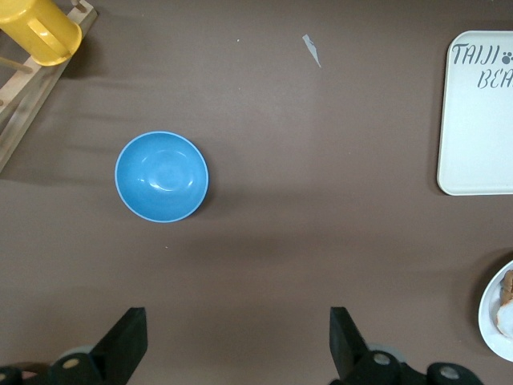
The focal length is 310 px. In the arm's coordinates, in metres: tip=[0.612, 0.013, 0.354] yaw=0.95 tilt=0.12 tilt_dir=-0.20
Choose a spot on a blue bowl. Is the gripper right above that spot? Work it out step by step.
Blue bowl: at (161, 174)
Spot straight below the gripper: (241, 191)
Offset right in the image: about -0.126 m
Offset up in the image: about 0.032 m
Image right, in the arm's axes = (cos(yaw), sin(yaw)) = (cos(0.95), sin(0.95)) = (0.582, 0.813)
Image up, in the arm's axes = (-sin(yaw), cos(yaw)) = (-0.813, 0.582)
Move = offset right * image right + offset up * image up = -0.126 * (0.582, 0.813) + 0.032 * (-0.813, 0.582) = (-0.099, -0.084) m
Target = tip + move = (0.612, 0.013) + (-0.099, -0.084) = (0.513, -0.071) m
Length of the move = sqrt((-0.099)^2 + (-0.084)^2) = 0.130 m
Lined up (within 0.02 m)? 0.130 >= 0.02, so no
